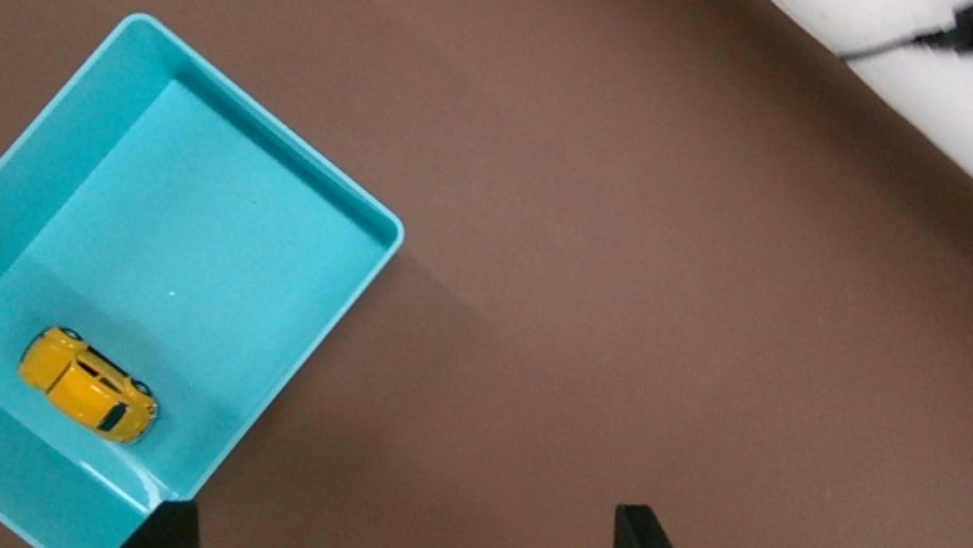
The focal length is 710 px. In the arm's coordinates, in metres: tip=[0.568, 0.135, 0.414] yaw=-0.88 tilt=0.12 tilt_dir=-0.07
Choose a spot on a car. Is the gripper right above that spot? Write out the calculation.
Car: at (88, 383)
Going straight down, the gripper lands at: (401, 329)
Error right in the picture ≈ -0.230 m
Error up in the picture ≈ -0.028 m
Picture right, in the arm's axes = (cos(yaw), sin(yaw)) = (cos(-0.88), sin(-0.88)) = (0.637, -0.771)
Picture up, in the arm's axes = (-sin(yaw), cos(yaw)) = (0.771, 0.637)
Move = error right × picture right + error up × picture up = -0.230 × (0.637, -0.771) + (-0.028) × (0.771, 0.637) = (-0.168, 0.159) m
Target = tip + move = (0.568, 0.135) + (-0.168, 0.159) = (0.400, 0.294) m
Distance to move = √((-0.168)² + 0.159²) = 0.231 m
Lined up (within 0.02 m)? 0.231 ≥ 0.02, so no
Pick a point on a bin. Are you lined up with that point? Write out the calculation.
Bin: at (324, 175)
Going straight down, the gripper lands at: (401, 329)
Error right in the picture ≈ -0.056 m
Error up in the picture ≈ 0.123 m
Picture right, in the arm's axes = (cos(yaw), sin(yaw)) = (cos(-0.88), sin(-0.88)) = (0.637, -0.771)
Picture up, in the arm's axes = (-sin(yaw), cos(yaw)) = (0.771, 0.637)
Move = error right × picture right + error up × picture up = -0.056 × (0.637, -0.771) + 0.123 × (0.771, 0.637) = (0.059, 0.122) m
Target = tip + move = (0.568, 0.135) + (0.059, 0.122) = (0.627, 0.257) m
Distance to move = √(0.059² + 0.122²) = 0.136 m
Lined up (within 0.02 m)? 0.136 ≥ 0.02, so no
